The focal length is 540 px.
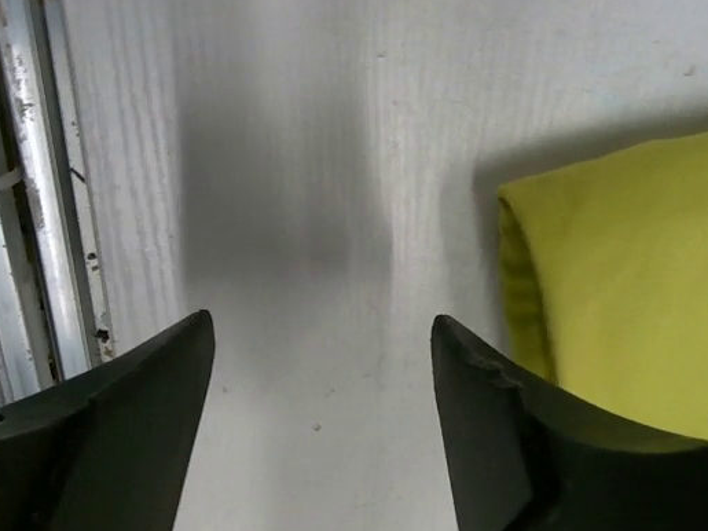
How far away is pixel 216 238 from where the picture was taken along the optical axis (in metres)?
0.17

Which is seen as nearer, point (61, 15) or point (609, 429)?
point (609, 429)

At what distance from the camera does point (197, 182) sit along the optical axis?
0.17 meters

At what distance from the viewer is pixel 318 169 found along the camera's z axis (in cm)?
16.9

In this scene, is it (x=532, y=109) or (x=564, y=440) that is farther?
(x=532, y=109)

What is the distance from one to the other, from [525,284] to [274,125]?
3.79 inches

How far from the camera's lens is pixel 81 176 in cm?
16.1

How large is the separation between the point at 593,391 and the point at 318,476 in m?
0.11

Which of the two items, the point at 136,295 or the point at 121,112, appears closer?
the point at 121,112

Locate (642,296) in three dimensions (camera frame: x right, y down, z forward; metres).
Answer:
(0.094, 0.010, 0.176)

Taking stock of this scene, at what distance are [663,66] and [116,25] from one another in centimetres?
16.6

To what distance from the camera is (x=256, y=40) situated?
0.504 feet

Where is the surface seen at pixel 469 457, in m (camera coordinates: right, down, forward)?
(0.023, 0.039, 0.109)

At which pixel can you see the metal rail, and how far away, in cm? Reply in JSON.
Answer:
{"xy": [14, 207], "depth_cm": 16.3}

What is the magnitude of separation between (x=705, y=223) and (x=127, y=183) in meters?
0.18

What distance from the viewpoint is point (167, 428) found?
111mm

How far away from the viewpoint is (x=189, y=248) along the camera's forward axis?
0.566ft

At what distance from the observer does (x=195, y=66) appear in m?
0.15
